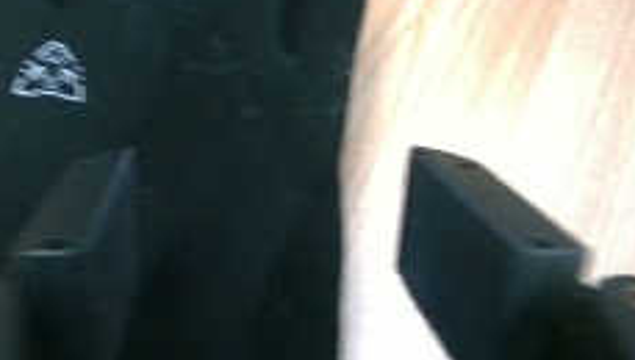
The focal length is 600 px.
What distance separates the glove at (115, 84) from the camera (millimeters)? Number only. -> 151
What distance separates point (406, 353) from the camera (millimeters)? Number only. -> 149
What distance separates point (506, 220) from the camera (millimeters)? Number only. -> 85
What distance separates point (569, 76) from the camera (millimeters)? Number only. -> 190
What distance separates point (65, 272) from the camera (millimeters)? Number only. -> 72
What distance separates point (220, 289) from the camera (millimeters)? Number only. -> 130
